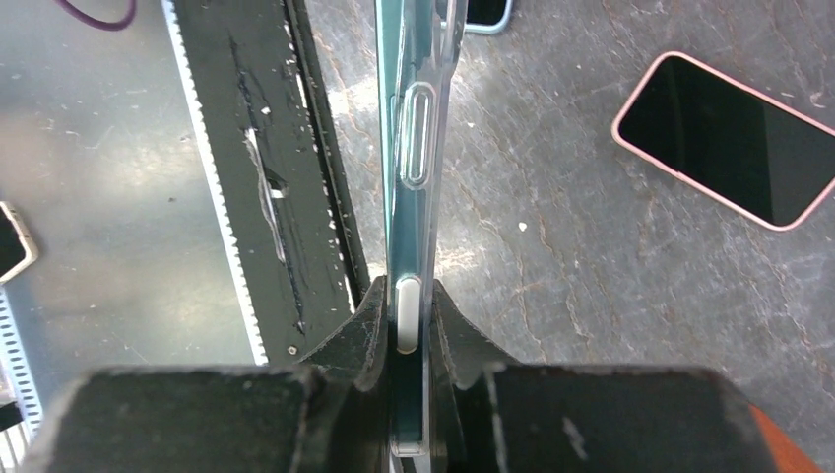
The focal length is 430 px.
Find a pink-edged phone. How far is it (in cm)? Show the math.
Location: (714, 132)
Edge pixels: (636, 90), (827, 194)
Size in pixels = sqrt((827 - 636)^2 + (194 - 90)^2) = 217 px
Actual size: about 15.2 cm
Depth = focal length * actual size / size in pixels = 430 * 15.2 / 217 = 30.1 cm
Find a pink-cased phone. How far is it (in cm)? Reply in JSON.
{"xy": [723, 76], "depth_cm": 30.6}
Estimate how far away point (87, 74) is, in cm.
45.6
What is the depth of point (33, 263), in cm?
51.4
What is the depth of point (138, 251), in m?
0.473
